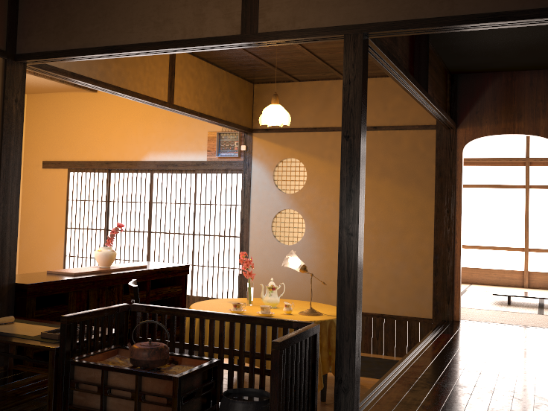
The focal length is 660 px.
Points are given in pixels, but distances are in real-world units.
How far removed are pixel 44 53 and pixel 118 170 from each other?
14.9ft

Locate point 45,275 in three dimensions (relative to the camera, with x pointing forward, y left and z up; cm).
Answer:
(492, 171, -52)

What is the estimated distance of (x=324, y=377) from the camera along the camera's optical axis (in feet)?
17.6

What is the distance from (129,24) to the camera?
3.95 m

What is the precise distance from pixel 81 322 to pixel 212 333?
0.70 m

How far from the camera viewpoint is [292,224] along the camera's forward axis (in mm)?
9477

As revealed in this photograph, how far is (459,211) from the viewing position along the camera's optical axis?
22.9 ft

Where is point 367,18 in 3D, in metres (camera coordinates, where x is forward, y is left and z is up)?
(3.40, -0.48, 0.97)

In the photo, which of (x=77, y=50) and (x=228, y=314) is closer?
(x=228, y=314)

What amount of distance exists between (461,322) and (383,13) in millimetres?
4341

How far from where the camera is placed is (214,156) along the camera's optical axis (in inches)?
318

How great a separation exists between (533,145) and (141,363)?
43.4ft

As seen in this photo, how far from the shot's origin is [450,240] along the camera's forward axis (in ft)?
23.0

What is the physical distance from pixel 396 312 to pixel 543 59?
9.70 ft

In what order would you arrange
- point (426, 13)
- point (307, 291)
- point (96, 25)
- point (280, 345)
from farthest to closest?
point (307, 291) > point (96, 25) > point (426, 13) > point (280, 345)

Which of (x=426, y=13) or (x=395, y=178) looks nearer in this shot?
(x=426, y=13)

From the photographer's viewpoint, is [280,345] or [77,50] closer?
[280,345]

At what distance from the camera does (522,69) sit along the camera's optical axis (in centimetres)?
671

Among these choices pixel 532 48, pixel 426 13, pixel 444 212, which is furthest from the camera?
pixel 444 212

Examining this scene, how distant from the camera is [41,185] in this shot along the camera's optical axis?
9.08 meters

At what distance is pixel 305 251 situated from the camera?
7.61 meters

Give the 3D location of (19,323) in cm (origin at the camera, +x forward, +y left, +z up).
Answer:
(394, 153, -71)

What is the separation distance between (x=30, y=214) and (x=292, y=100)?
4.13 meters
